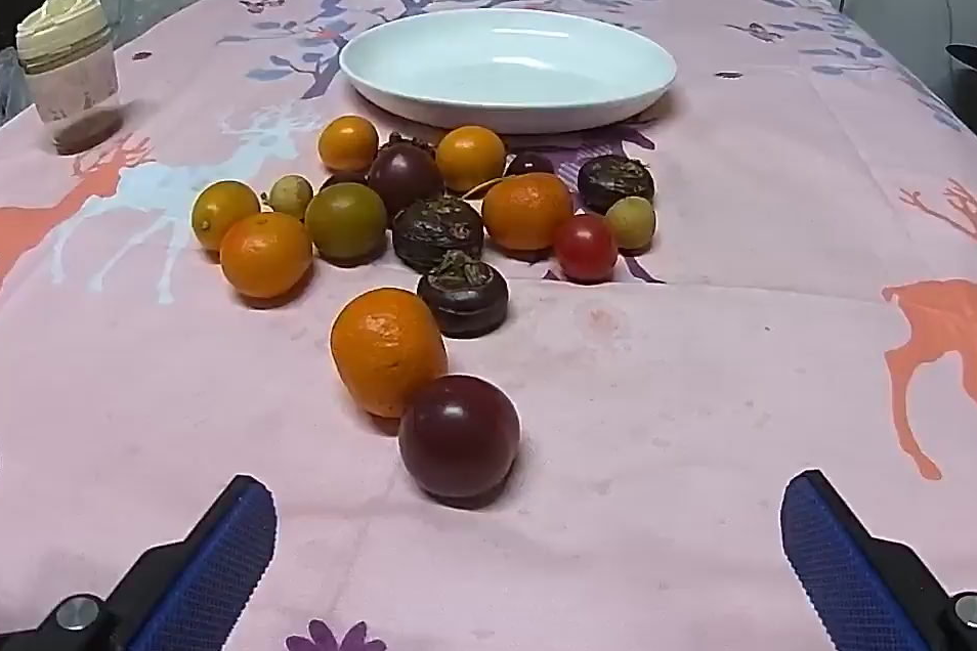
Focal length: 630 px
Query: Going by the picture alone, is the white oval plate at pixel (518, 74) up or down from the red tomato at pixel (587, 254)? One word.
Result: Up.
Query: Relative to where the red tomato at pixel (587, 254) is, is the white oval plate at pixel (518, 74) farther from the lens or closer to it?
Result: Farther.
Query: If someone dragged the white oval plate at pixel (518, 74) to the dark purple round fruit at pixel (462, 429), would that drag bring the object closer to the camera or farther from it?
Result: Closer.
Query: Given a 0.6 in finger opening, is the dark purple round fruit at pixel (462, 429) too wide? Return a boolean.
Result: True
